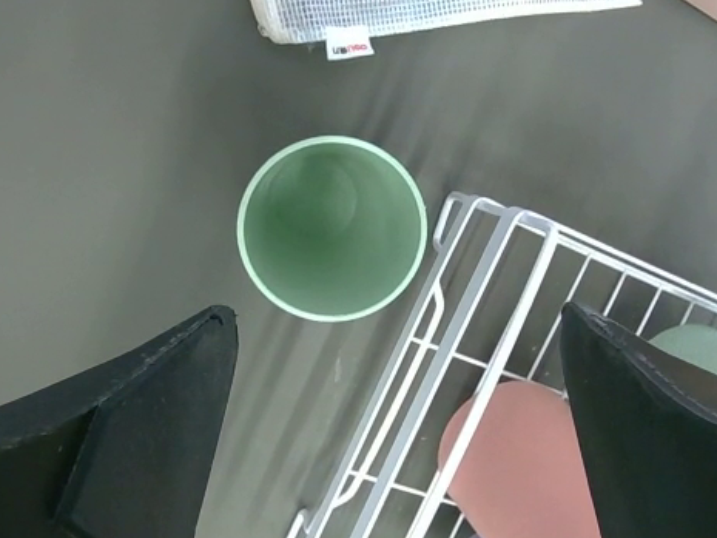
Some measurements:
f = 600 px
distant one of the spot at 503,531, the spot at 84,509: spot at 503,531
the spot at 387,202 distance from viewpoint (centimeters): 30.4
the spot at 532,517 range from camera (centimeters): 26.3
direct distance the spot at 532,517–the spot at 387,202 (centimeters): 16.0
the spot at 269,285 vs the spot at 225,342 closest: spot at 225,342
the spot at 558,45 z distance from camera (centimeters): 35.0
